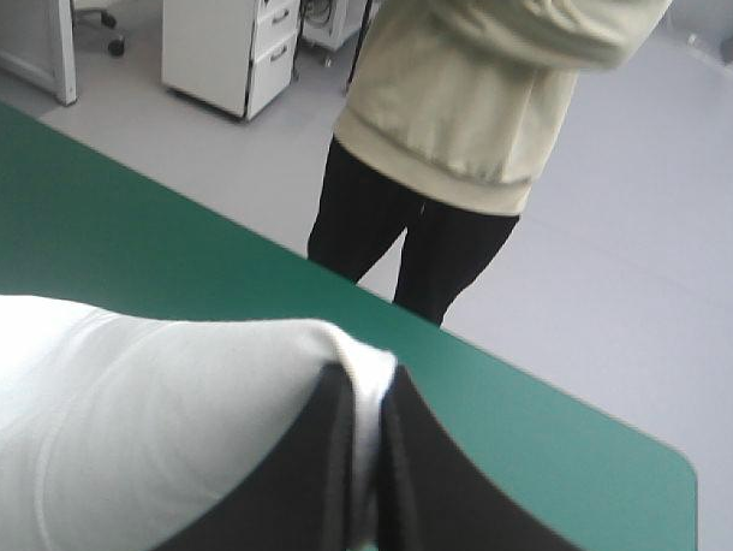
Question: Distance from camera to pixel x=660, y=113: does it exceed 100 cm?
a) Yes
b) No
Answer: a)

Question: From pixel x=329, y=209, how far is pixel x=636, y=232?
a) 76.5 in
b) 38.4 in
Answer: a)

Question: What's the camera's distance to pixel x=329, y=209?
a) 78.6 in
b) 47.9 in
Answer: b)

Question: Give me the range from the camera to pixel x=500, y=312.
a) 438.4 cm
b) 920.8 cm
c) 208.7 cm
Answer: c)

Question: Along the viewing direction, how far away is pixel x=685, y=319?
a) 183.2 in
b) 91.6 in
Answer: b)

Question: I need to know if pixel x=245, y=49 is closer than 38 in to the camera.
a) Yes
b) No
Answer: b)

